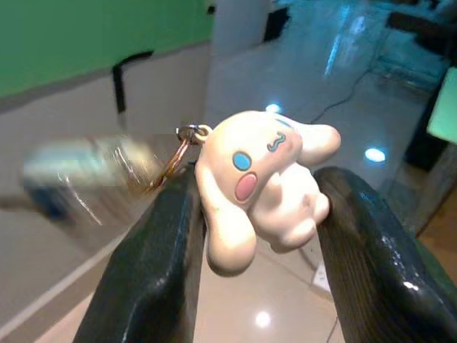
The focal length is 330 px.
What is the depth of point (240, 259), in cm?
7.8
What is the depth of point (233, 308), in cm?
81.1
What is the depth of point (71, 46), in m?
0.49
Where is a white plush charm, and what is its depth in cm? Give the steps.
Location: (257, 184)
Endpoints: (248, 266), (275, 114)
Size in pixels = √((275 - 248)² + (266 - 114)²) = 154 px
Real size ≈ 4.1 cm
Depth = focal length × real size / size in pixels = 330 × 4.1 / 154 = 8.8 cm
